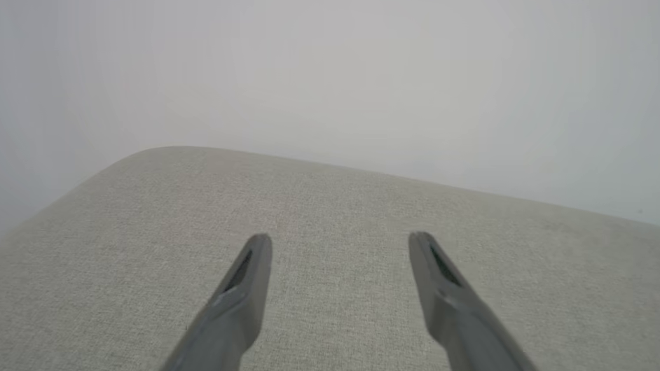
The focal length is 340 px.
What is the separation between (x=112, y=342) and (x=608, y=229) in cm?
51.5

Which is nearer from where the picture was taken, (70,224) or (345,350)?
(345,350)

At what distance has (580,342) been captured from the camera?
0.246m

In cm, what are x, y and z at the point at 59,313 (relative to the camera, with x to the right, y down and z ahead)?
(-18.5, 8.8, 23.4)

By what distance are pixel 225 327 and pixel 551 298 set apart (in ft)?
0.995

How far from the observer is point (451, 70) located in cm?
55.9

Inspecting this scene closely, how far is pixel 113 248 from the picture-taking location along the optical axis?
0.297 metres

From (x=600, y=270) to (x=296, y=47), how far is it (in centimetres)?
50.8

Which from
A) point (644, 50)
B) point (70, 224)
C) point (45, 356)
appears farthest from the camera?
point (644, 50)

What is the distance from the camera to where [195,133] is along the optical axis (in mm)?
644

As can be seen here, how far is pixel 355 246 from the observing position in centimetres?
31.7

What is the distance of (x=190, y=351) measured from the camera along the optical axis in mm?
68

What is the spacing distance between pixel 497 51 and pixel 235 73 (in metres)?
0.435

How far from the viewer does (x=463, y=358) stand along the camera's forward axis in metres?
0.066

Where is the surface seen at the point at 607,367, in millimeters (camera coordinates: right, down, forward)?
(200, 132, 230)

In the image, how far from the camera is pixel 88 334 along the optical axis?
8.73 inches

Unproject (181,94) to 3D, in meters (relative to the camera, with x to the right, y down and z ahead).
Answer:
(-0.261, -0.162, 0.614)

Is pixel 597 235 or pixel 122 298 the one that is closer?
pixel 122 298

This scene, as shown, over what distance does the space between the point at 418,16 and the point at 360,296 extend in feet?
1.473

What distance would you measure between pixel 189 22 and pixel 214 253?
0.434 meters

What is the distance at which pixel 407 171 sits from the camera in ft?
2.114

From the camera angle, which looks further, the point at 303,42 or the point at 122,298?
the point at 303,42

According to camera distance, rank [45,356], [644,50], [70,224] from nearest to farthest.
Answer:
[45,356]
[70,224]
[644,50]
